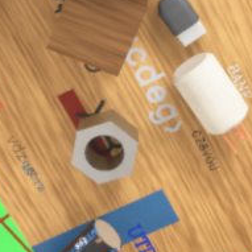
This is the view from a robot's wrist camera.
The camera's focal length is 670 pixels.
Input: The block at (x=99, y=20) is how far from the plug at (x=180, y=17)?
Output: Roughly 55 millimeters.
Input: Camera distance of the block at (x=99, y=20)?
Output: Close to 364 millimeters.
Input: What is the depth value of the nut at (x=99, y=162)?
Output: The depth is 435 millimeters.
Input: Is the plug at (x=180, y=17) nearer than 200 millimeters to the camera or not? Reply YES or NO.
Output: NO
Input: Estimate how far from the lens the spot at (x=206, y=172) is.
Output: The spot at (x=206, y=172) sits about 446 millimeters away.
Input: Distance of the spot at (x=198, y=215) from the lens?
Output: Roughly 460 millimeters from the viewpoint.
